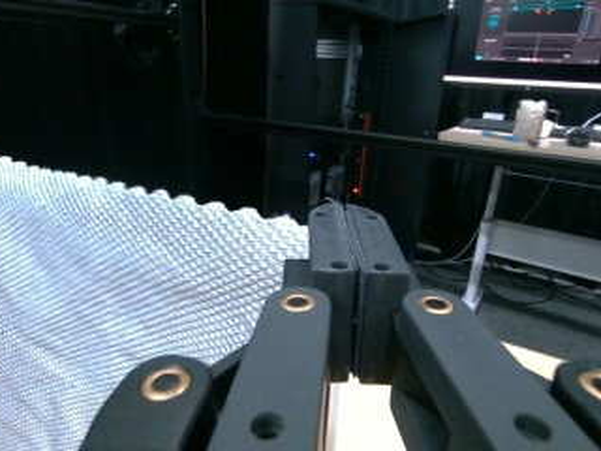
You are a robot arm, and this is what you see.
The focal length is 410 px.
The spot at pixel (566, 98): more than 2m from the lens or not?
Answer:
no
Guess how far the spot at pixel (64, 21) is from the lens.
Answer:
around 1.11m
If I drew a straight line from the spot at pixel (275, 70) to the spot at pixel (532, 273), how long would it be?
Answer:
around 1.46m
how far between the spot at pixel (64, 21) and the spot at pixel (230, 109)
Answer:
around 0.56m
Tell me by how much the spot at pixel (230, 109) is farther from the camera than the spot at pixel (173, 384).
Answer:
around 1.45m
How far away does the spot at pixel (532, 273) sit from the point where this was shot?
Answer:
around 1.86m
How long would a straight line from the spot at pixel (275, 149) to the spot at pixel (173, 384) be?
Answer:
around 1.56m
Checking: how far is the spot at pixel (275, 149) from my camera right now?
Answer:
around 1.58m
